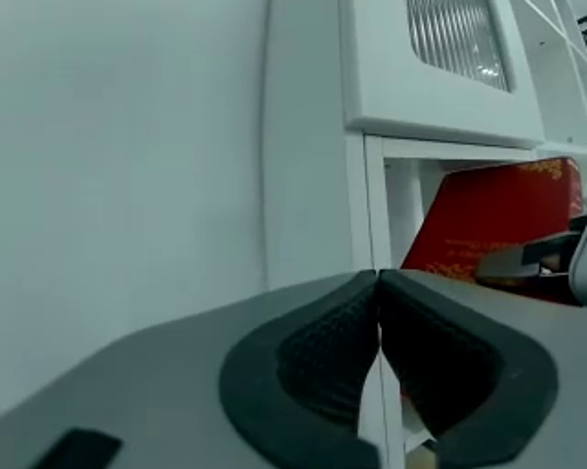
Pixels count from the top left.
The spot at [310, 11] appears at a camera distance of 20.6cm.
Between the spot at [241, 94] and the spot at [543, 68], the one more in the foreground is the spot at [241, 94].
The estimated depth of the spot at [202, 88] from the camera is 35.5cm.
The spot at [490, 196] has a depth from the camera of 25.2cm.
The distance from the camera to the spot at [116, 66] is 31.5cm.
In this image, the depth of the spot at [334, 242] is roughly 20.4cm.
